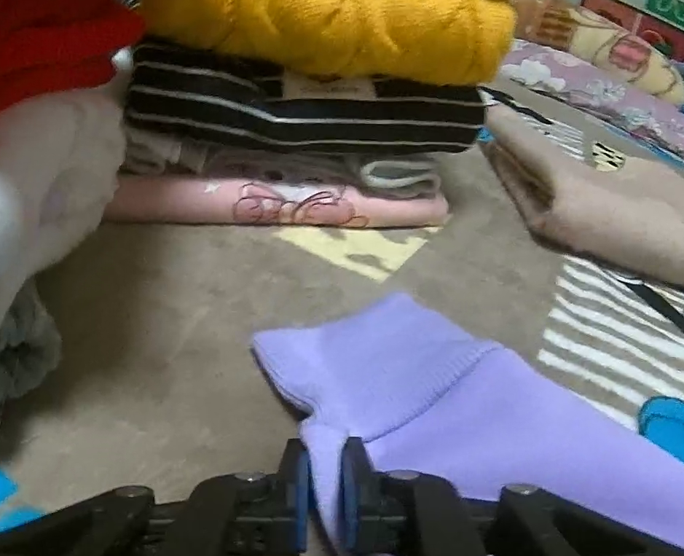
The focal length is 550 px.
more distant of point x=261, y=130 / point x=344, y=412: point x=261, y=130
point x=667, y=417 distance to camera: 0.213 meters
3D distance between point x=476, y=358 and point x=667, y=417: 0.116 meters
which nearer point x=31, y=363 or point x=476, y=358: point x=31, y=363
